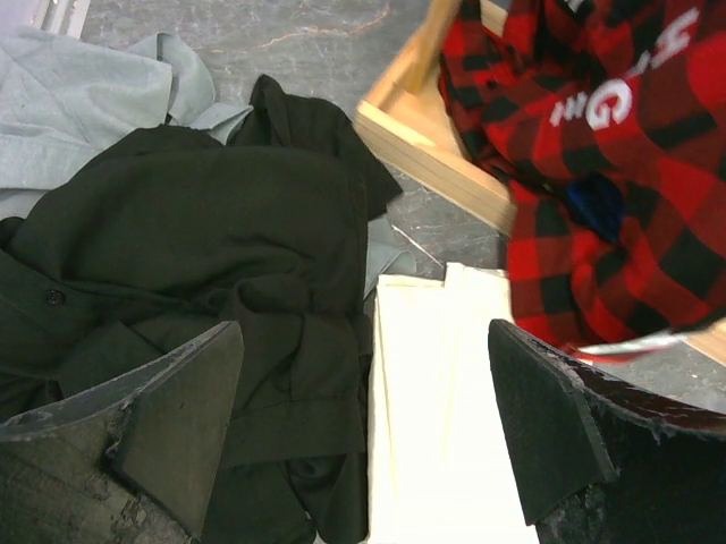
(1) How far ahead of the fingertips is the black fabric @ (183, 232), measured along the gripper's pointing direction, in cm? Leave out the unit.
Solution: 16.3
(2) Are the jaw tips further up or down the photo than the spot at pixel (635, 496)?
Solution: up
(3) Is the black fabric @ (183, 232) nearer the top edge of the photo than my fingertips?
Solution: yes
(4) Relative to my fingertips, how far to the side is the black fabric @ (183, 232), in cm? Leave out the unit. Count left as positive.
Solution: 14.2
